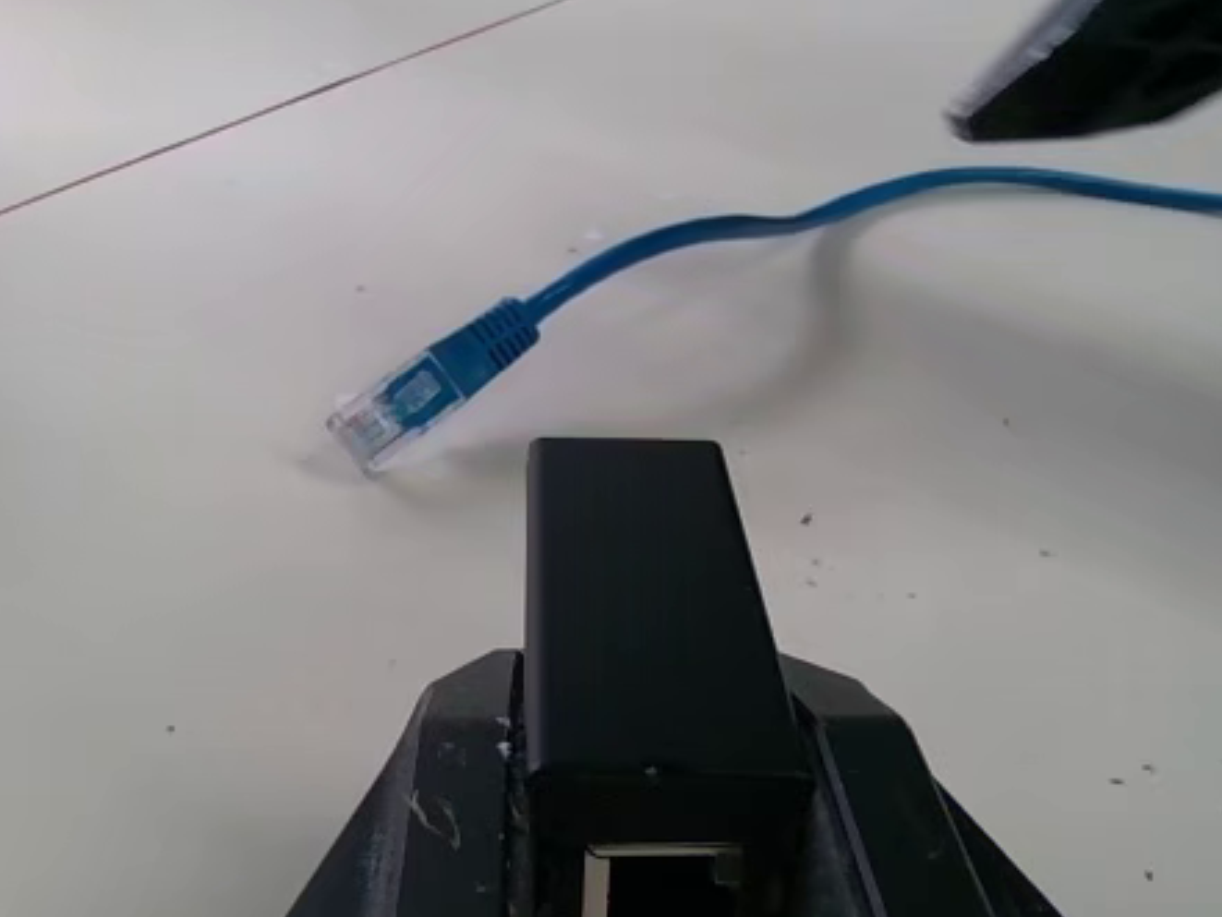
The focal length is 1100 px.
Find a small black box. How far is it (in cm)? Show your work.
Position in the image: (669, 785)
Edges: (530, 813), (804, 813)
Size in the image = 804 - 530 = 274 px
Physical size: about 1.8 cm
Distance from the camera = focal length * physical size / size in the image = 1100 * 1.8 / 274 = 7.2 cm
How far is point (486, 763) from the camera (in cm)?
7.2
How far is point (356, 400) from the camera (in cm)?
18.9
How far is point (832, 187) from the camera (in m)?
0.274
